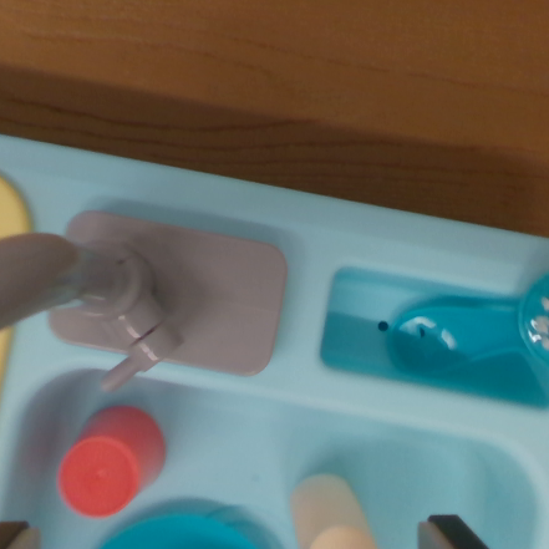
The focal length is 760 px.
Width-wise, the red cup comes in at 34mm.
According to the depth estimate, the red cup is 296mm from the camera.
